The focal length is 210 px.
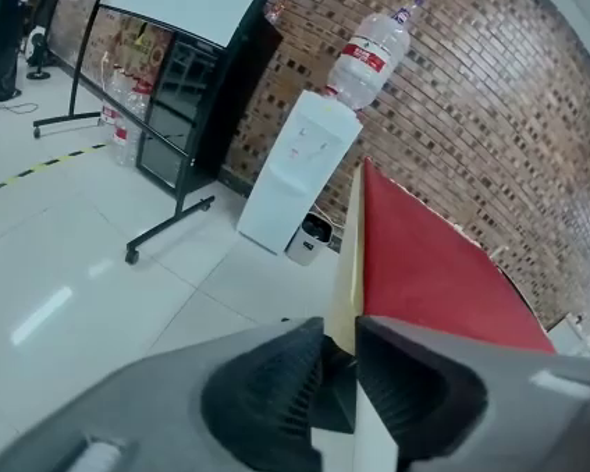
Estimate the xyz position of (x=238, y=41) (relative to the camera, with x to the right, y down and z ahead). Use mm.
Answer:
(-227, -653, 564)

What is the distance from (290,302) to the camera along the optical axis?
1.068 m

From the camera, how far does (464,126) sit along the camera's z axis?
2.987 feet

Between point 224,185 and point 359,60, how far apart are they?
122.0 centimetres

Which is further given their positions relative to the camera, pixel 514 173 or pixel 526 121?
pixel 514 173

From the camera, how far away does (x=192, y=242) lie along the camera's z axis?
1.069 metres

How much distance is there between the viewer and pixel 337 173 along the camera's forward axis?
129.9 cm

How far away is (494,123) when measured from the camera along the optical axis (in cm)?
82.6

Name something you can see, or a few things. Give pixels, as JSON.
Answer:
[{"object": "tabletop", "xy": [343, 263]}]

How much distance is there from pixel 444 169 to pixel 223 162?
152.0 cm

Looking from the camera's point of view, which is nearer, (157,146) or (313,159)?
(313,159)

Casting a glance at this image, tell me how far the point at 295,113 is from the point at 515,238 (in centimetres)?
185.9

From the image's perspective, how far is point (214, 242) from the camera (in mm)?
1139

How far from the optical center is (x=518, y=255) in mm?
1178

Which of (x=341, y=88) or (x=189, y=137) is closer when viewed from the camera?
(x=341, y=88)

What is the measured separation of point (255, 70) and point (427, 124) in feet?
3.475

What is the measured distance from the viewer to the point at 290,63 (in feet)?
3.405

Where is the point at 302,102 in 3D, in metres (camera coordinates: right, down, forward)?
(0.014, -0.571, 0.811)
